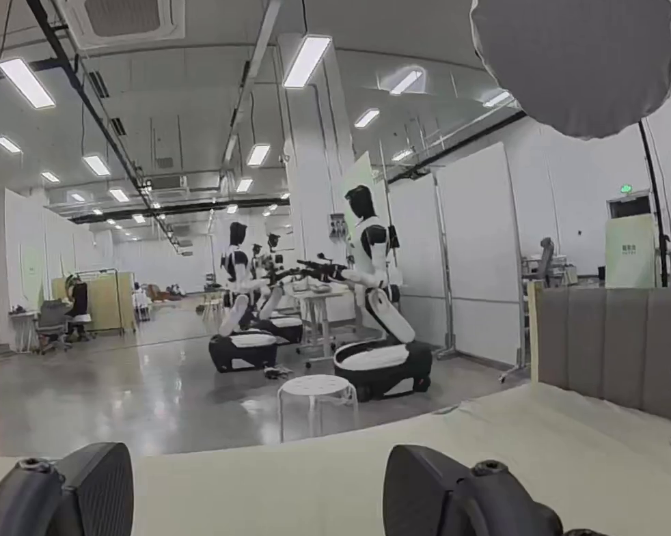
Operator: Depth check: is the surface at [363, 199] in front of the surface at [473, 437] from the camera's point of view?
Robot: Nope.
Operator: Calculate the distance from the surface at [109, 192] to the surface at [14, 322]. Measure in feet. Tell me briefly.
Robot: A string stretched from the surface at [109, 192] to the surface at [14, 322] would measure 11.9 feet.
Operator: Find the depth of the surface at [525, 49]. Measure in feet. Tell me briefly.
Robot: From the lens, the surface at [525, 49] is about 4.1 feet away.
